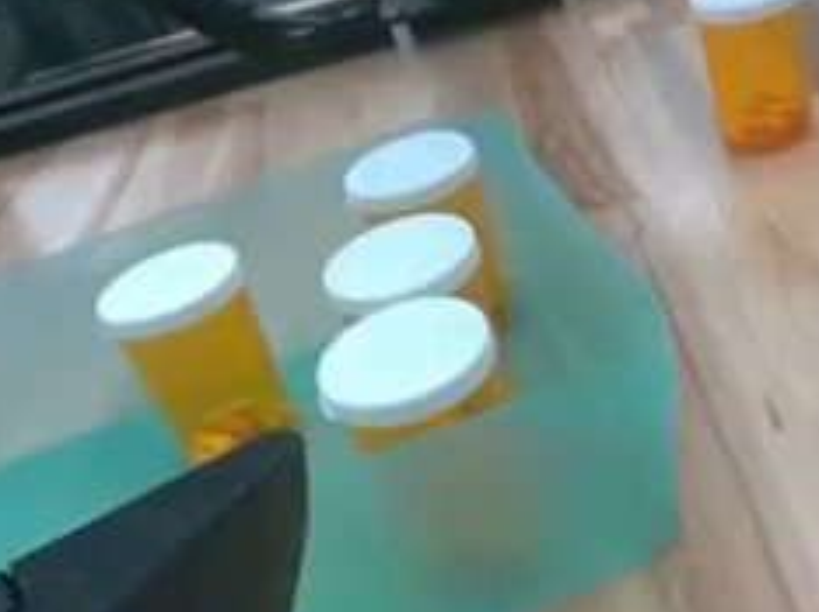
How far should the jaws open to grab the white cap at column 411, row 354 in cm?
4.4 cm
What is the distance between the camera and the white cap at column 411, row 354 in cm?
27.3 cm
